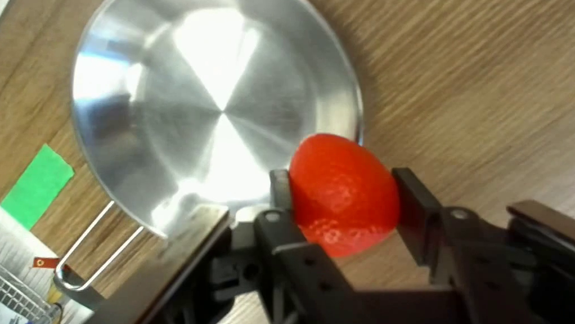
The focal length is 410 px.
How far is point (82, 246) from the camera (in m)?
0.26
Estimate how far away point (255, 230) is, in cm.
12.3
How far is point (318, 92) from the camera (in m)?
0.19
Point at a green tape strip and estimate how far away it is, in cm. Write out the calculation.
Position in the image: (48, 173)
Edge pixels: (21, 175), (53, 199)
Size in pixels = sqrt((53 - 21)^2 + (199 - 175)^2) = 40 px
Actual size: about 2.4 cm
Depth = focal length * actual size / size in pixels = 410 * 2.4 / 40 = 24.6 cm
